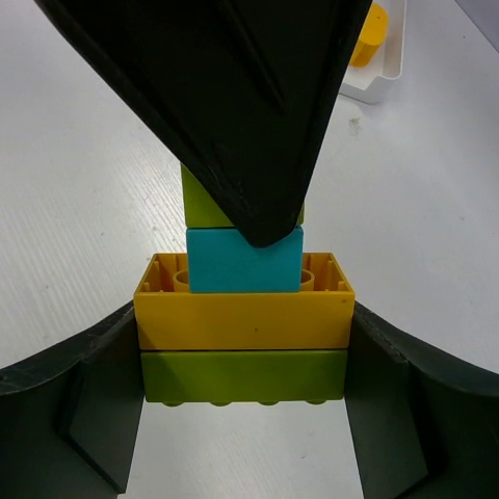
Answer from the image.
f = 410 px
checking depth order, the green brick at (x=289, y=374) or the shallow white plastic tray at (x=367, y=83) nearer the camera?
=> green brick
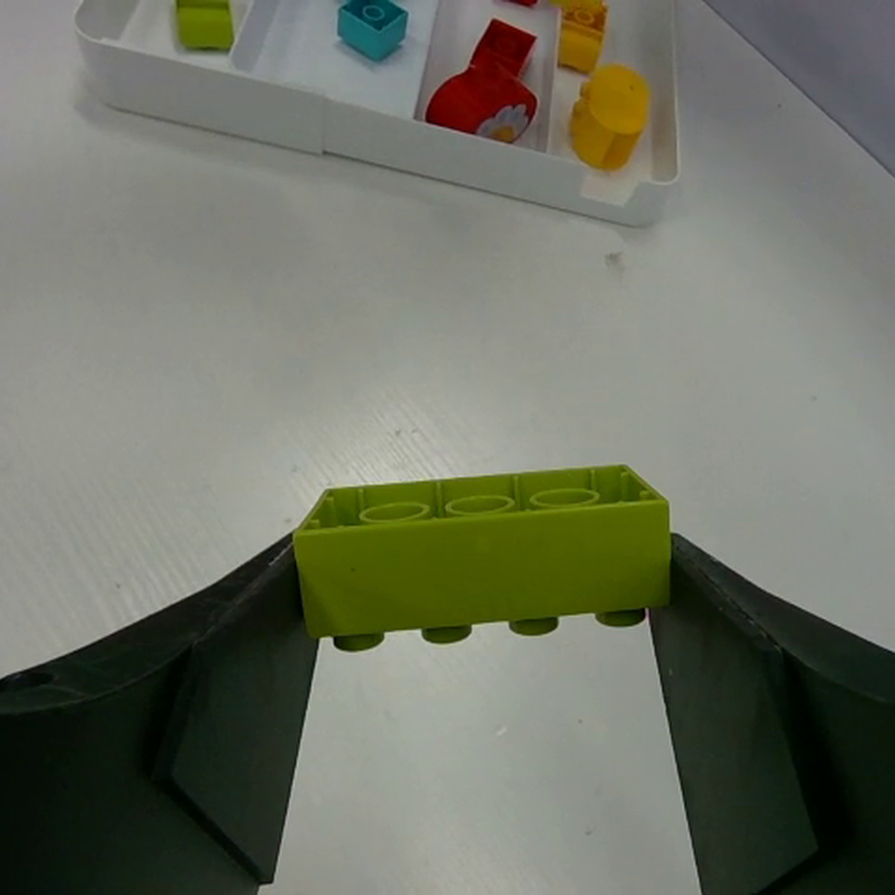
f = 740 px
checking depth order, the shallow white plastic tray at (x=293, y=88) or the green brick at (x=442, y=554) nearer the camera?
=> green brick
